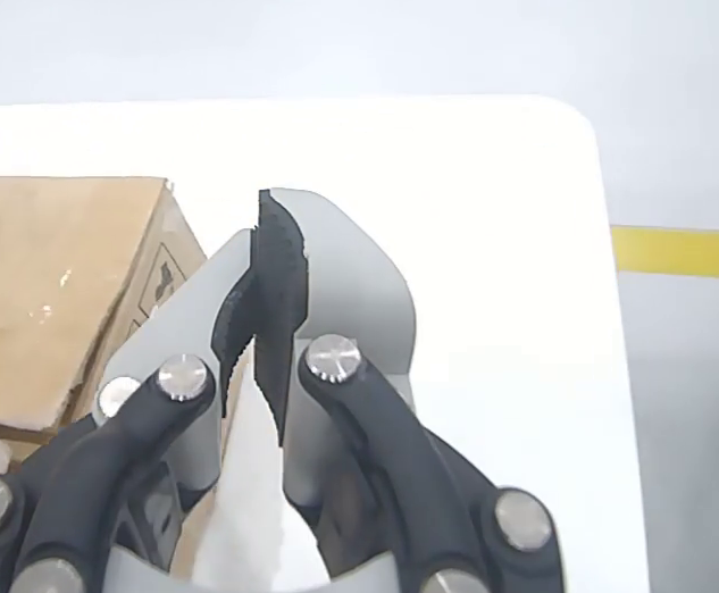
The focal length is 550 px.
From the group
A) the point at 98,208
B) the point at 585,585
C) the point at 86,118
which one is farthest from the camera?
the point at 86,118

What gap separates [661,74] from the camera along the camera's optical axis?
1312mm

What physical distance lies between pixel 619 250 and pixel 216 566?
985 mm

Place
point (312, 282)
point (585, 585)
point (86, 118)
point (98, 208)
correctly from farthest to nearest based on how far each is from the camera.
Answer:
1. point (86, 118)
2. point (585, 585)
3. point (98, 208)
4. point (312, 282)

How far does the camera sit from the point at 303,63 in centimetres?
145.5

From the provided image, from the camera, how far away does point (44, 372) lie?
0.618 feet

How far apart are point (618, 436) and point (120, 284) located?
275 mm

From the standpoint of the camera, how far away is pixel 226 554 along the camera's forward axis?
0.312 meters

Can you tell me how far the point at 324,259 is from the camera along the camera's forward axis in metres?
0.102

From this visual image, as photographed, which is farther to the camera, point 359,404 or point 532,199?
point 532,199

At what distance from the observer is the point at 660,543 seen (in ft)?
2.799

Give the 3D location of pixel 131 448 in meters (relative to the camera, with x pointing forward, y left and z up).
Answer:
(0.074, 0.032, -0.021)

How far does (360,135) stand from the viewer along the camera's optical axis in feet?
1.483

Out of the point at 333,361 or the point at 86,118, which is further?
the point at 86,118

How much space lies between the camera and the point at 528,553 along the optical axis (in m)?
0.074

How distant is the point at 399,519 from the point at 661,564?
935 millimetres

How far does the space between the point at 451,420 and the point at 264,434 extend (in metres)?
0.112

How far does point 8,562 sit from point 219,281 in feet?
0.196

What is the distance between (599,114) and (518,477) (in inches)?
45.74

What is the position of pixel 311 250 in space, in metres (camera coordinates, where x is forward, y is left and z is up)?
(0.102, 0.010, 0.008)

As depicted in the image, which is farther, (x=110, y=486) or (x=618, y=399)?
(x=618, y=399)

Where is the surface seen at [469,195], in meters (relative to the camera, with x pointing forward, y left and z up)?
(0.412, -0.077, 0.073)

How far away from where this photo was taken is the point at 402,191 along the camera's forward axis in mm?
421
